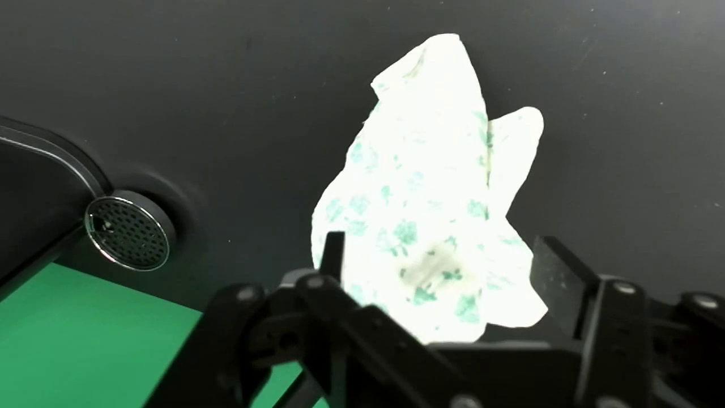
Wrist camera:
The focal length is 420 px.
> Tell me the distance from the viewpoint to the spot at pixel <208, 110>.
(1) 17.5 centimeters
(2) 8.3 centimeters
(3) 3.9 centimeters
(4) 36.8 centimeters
(4)
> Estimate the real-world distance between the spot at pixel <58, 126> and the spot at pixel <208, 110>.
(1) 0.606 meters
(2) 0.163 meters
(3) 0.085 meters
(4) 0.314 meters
(2)
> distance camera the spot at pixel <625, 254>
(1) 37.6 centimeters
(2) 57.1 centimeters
(1)
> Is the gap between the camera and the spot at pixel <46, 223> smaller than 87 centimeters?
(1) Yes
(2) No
(1)
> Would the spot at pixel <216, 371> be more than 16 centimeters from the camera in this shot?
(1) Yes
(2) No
(2)
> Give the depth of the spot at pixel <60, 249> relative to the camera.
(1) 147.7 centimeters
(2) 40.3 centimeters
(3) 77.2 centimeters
(2)
